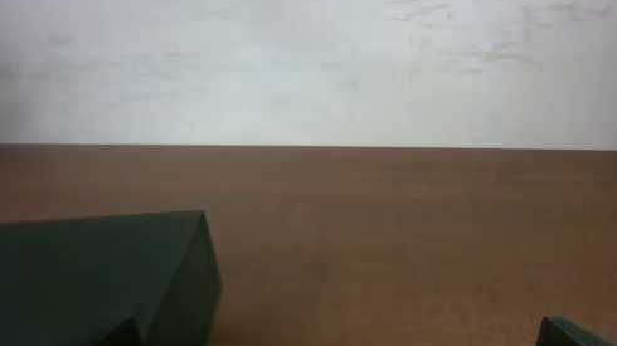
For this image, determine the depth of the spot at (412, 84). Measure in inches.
22.6 in
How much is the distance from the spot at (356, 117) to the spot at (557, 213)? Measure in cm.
30.1 cm
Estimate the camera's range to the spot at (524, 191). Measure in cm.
46.6 cm
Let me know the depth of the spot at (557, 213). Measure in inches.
16.7 in
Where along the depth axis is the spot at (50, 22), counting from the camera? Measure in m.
0.653 m
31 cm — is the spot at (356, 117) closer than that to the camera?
no
